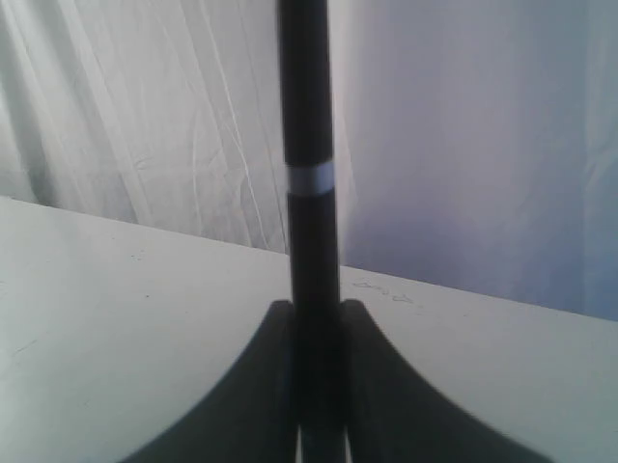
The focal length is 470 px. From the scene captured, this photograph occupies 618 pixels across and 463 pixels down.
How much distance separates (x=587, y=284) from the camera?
1.573 ft

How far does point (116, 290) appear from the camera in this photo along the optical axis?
1.992 feet

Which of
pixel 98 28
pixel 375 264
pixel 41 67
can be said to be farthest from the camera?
pixel 41 67

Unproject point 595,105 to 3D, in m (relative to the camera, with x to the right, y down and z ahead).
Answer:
(0.248, -0.091, 0.414)

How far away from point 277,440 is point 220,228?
0.799m

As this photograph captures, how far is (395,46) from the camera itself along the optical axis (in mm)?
496

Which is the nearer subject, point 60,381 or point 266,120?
point 60,381

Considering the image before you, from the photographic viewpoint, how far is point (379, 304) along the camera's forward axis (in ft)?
1.559

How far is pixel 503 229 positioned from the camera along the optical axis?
509 mm

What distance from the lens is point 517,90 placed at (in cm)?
44.5

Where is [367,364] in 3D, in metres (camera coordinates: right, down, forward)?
(0.011, 0.028, 0.086)

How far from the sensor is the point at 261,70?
64.3 centimetres

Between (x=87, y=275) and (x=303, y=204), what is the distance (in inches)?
25.85

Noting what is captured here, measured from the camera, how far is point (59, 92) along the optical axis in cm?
104.9

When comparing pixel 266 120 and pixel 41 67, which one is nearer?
pixel 266 120

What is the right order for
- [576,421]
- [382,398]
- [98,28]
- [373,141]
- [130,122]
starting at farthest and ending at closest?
[130,122] → [98,28] → [373,141] → [576,421] → [382,398]

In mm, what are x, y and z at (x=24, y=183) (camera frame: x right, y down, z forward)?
(-839, -80, 1423)

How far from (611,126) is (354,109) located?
25.6 cm

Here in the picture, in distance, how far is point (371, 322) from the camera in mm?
103

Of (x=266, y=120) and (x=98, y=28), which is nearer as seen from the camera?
(x=266, y=120)

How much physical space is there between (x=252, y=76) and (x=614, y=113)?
43.2 cm

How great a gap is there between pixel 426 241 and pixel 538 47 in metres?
0.242

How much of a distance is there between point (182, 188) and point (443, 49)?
0.570 metres
